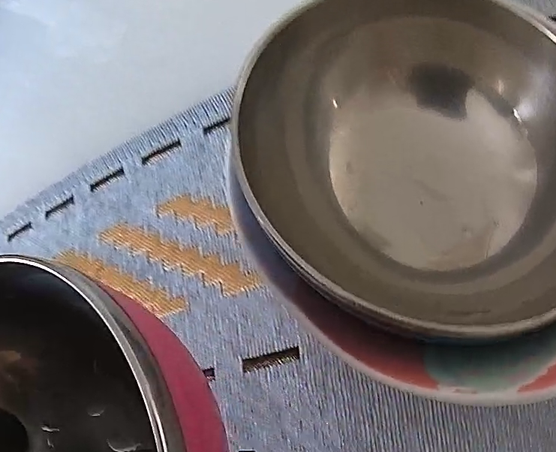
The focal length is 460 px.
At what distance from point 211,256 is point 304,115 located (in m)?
0.093

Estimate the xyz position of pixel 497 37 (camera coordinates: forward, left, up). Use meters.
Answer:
(0.128, -0.071, 0.064)

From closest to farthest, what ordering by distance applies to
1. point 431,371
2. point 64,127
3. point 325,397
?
point 431,371 → point 325,397 → point 64,127

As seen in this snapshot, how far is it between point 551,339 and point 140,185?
0.675ft

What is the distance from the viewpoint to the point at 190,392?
99 mm

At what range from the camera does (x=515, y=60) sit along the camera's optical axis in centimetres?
12.9

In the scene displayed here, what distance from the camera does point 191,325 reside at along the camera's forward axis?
20.1 cm

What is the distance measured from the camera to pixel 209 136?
0.234 metres

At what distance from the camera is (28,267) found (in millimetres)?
110

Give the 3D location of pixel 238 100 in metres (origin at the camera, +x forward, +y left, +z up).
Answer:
(0.128, 0.010, 0.036)

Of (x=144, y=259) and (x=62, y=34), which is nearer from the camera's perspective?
(x=144, y=259)

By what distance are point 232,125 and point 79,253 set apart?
15.7 centimetres

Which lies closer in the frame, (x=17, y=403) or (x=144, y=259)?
(x=17, y=403)

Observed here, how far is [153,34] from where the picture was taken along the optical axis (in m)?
0.284

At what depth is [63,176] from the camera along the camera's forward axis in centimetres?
26.9

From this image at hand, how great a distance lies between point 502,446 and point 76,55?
35.3 cm

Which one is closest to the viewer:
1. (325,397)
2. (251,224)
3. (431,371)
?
(431,371)

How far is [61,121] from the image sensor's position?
29.0cm

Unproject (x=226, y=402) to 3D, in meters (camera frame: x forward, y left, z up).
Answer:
(0.184, 0.021, -0.074)

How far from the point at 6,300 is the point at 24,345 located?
18 mm

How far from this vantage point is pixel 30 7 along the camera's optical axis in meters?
0.386

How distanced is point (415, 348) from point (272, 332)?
93mm

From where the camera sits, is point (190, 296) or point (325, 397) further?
point (190, 296)
